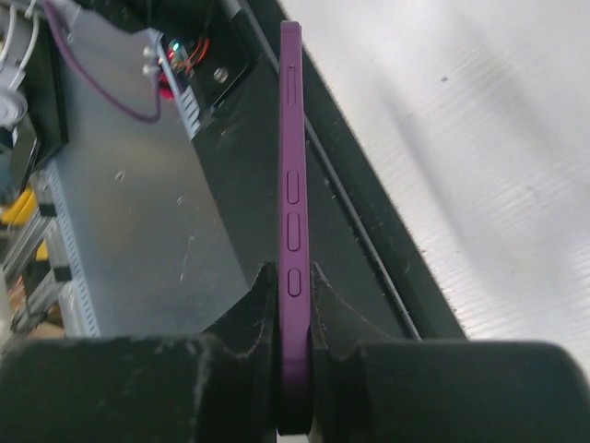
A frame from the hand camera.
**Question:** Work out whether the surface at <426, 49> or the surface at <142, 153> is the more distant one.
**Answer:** the surface at <142, 153>

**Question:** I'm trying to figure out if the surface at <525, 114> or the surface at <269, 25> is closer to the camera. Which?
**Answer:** the surface at <525, 114>

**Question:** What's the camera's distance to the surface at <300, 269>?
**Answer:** 93 mm

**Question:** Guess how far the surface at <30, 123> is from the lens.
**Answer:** 615 mm

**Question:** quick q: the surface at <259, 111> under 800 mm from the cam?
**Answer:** yes

